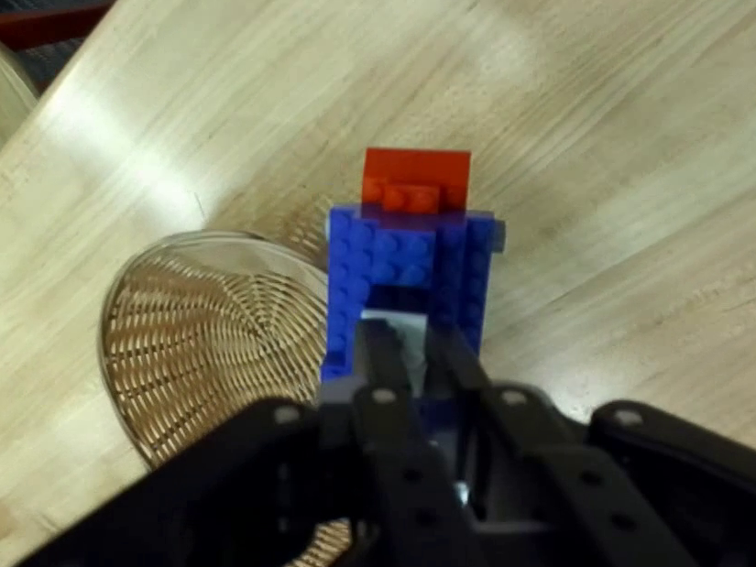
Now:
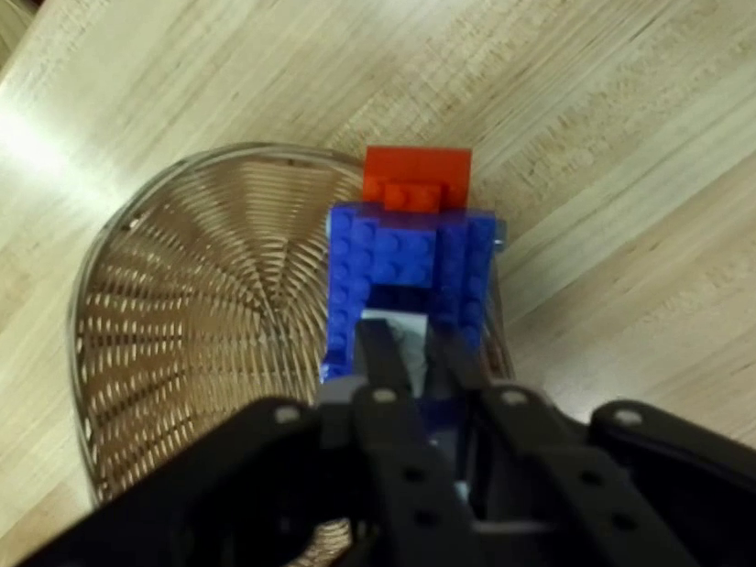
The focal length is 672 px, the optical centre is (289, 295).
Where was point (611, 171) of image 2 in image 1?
hidden
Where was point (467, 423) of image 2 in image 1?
on the gripper
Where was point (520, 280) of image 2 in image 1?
hidden
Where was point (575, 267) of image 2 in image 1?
hidden
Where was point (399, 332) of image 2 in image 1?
moved
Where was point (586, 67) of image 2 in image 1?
hidden
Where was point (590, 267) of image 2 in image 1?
hidden
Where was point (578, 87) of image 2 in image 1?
hidden
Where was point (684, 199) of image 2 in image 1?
hidden
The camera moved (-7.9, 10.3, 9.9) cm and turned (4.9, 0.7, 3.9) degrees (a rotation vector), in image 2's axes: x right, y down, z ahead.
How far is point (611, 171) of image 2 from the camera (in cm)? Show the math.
Same point in image 1: hidden, so can't triangulate
Depth ~ 24.4 cm
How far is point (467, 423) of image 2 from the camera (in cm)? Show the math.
Same point in image 1: it moves with the camera, so can't triangulate
Depth ~ 13.6 cm
